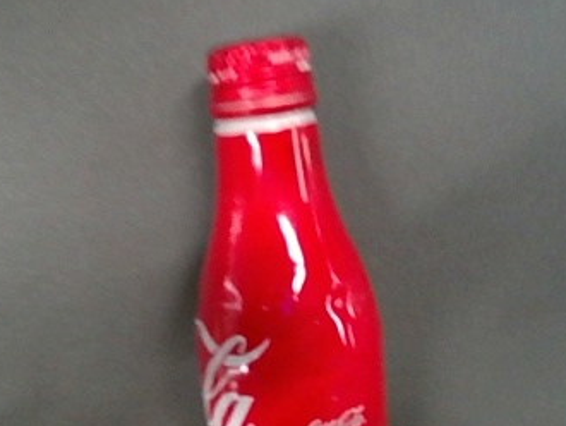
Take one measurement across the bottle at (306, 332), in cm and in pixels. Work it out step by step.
Actual size ~ 4.8 cm
Edge pixels: (198, 343), (379, 325)
Size in pixels = sqrt((379 - 198)**2 + (343 - 325)**2) = 182 px
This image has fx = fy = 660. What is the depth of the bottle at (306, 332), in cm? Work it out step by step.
Distance = focal length * actual size / size in pixels = 660 * 4.8 / 182 = 17.4 cm
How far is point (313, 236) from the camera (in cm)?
16.7
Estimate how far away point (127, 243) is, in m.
0.206
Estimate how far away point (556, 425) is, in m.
0.221
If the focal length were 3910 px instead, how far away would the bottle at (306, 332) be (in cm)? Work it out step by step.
Distance = focal length * actual size / size in pixels = 3910 * 4.8 / 182 = 103.1 cm
